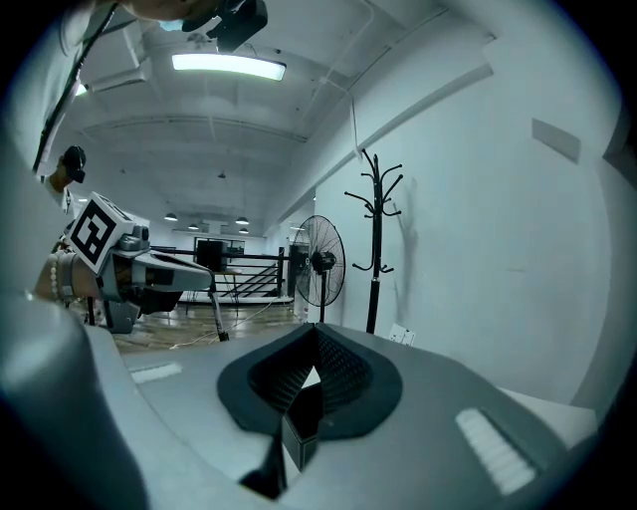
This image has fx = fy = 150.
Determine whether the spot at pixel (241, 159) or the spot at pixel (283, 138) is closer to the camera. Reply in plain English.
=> The spot at pixel (283, 138), I think.
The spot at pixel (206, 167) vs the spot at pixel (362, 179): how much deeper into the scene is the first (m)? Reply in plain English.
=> 1.80 metres.
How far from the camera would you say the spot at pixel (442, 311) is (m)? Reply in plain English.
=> 0.59 metres, roughly.
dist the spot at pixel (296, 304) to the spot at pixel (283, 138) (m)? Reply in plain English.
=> My estimate is 3.16 metres.
